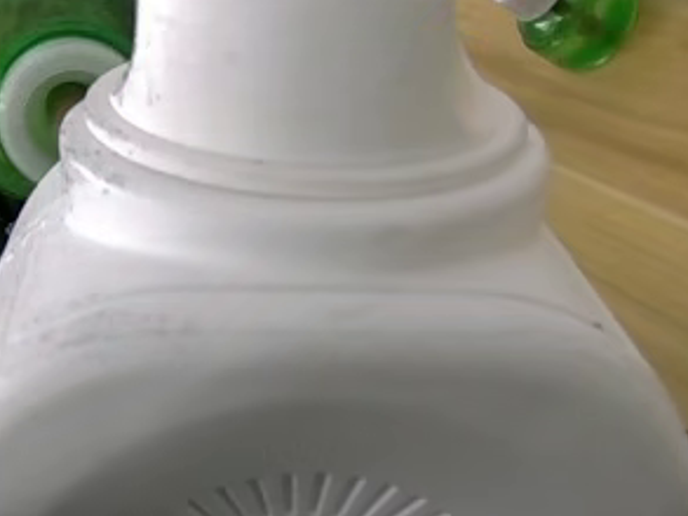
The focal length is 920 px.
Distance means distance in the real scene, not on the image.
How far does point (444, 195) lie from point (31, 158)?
9.3cm

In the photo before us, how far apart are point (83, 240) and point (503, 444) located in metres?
0.033

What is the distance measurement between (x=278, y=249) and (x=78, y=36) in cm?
9.1

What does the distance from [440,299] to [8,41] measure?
0.101 meters

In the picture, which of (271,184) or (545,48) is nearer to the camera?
(271,184)

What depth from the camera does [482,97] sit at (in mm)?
71

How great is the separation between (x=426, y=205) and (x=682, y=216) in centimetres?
34.1

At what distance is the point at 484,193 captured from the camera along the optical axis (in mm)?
66

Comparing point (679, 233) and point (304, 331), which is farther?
point (679, 233)

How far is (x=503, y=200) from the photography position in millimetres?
67

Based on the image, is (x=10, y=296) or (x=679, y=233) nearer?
(x=10, y=296)

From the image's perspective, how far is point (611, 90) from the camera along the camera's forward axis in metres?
0.436

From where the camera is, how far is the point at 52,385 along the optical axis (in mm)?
57

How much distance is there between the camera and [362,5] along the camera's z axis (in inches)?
2.38

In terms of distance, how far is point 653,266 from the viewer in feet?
1.261

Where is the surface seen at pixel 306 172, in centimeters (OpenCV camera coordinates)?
(-0.3, -0.6, 6.3)

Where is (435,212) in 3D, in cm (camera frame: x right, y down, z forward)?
(0.6, -0.3, 6.3)

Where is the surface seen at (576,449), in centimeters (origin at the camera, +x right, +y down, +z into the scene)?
(1.5, 1.3, 6.4)

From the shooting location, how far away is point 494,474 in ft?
0.212

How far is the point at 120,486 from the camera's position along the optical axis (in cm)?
5.9

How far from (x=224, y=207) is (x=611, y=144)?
0.385m
